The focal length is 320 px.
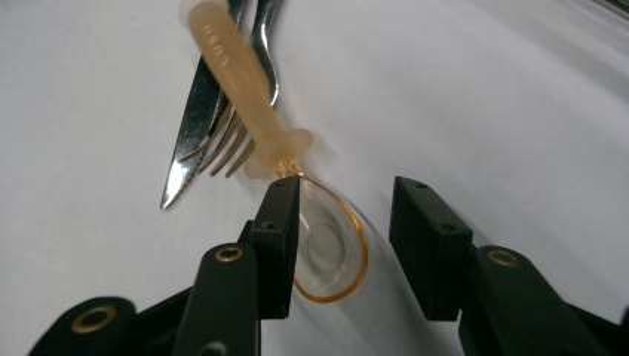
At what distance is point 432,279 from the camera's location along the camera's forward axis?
0.227 ft

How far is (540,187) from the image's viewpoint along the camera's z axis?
0.107m

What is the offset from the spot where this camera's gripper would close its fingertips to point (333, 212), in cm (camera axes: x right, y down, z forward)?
(-0.2, 0.6, 0.3)

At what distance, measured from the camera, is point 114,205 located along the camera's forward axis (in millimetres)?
130

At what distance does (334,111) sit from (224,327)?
96 millimetres

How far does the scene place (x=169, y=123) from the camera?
139mm

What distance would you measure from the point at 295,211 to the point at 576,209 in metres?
0.091

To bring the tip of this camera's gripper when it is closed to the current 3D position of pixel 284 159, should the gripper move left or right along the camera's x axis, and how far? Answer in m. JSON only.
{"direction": "left", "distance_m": 0.020}

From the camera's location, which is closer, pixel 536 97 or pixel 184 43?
pixel 536 97

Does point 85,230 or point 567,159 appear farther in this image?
point 85,230

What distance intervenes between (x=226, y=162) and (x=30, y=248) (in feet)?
0.287

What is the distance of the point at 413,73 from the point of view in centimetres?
12.9

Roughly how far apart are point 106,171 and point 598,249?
18.2 cm

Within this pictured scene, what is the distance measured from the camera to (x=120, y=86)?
15.1cm

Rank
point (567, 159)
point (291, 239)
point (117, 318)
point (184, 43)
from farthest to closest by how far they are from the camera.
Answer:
point (184, 43) > point (567, 159) > point (291, 239) > point (117, 318)

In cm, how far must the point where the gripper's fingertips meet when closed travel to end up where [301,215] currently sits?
1.5

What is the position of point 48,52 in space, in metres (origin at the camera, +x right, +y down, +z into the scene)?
(-0.139, -0.065, 0.167)

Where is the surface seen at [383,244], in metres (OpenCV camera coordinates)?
(0.023, 0.022, 0.109)

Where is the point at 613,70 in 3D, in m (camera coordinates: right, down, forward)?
(0.109, -0.039, 0.117)

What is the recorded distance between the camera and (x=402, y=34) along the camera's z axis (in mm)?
136

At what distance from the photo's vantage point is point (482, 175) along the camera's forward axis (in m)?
0.111

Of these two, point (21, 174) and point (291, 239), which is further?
point (21, 174)

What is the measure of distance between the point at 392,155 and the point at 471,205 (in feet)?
0.104

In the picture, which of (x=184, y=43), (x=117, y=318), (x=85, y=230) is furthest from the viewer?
(x=184, y=43)

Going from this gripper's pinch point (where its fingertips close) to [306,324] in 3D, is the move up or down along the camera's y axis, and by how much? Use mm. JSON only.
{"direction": "down", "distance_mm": 41}

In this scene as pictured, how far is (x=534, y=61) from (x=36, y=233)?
21.1 cm

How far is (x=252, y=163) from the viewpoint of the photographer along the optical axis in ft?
0.416
